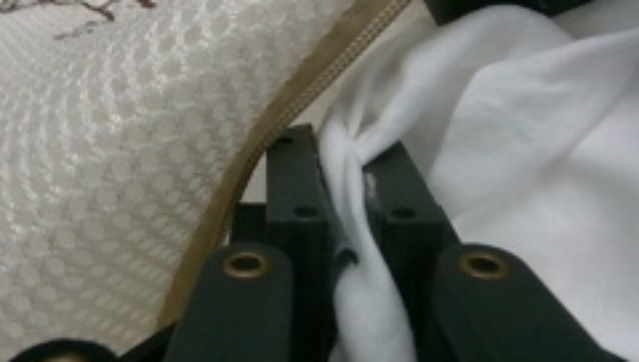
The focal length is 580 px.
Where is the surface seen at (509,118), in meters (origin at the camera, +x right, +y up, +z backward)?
(0.035, 0.012, -0.107)

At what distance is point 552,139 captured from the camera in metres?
0.109

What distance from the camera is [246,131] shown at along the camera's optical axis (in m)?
0.094

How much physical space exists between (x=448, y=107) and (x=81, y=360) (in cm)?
7.4

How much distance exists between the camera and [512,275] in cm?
7.1

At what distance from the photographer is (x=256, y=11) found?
0.086 meters

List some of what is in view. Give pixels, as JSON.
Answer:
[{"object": "white cloth", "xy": [581, 161]}]

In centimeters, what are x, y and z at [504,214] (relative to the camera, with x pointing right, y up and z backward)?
(3.5, -0.6, -11.2)

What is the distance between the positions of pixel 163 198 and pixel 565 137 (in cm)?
7.4

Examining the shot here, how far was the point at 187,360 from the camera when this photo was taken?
0.058 m

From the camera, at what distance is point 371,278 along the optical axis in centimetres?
7.9

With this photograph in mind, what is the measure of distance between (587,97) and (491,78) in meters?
0.020

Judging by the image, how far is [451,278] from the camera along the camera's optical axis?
0.070 metres

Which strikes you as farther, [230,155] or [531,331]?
[230,155]

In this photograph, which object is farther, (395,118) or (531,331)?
(395,118)

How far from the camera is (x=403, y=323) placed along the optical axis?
3.04 inches

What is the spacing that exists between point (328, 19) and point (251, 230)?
0.035 m
